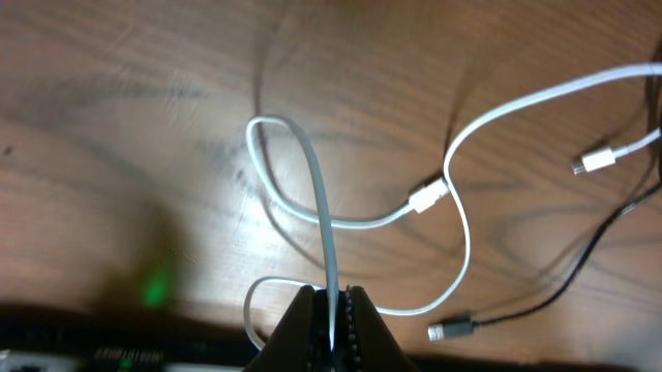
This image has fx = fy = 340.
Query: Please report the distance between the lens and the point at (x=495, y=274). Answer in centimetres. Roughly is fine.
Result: 29 cm
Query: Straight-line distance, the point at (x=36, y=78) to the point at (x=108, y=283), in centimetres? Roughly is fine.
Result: 14 cm
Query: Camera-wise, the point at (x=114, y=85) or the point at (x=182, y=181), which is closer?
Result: the point at (x=114, y=85)
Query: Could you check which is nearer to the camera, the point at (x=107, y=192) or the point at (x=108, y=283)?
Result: the point at (x=107, y=192)
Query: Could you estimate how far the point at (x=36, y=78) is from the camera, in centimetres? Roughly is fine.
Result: 16 cm
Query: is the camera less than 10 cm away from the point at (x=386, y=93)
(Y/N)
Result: N
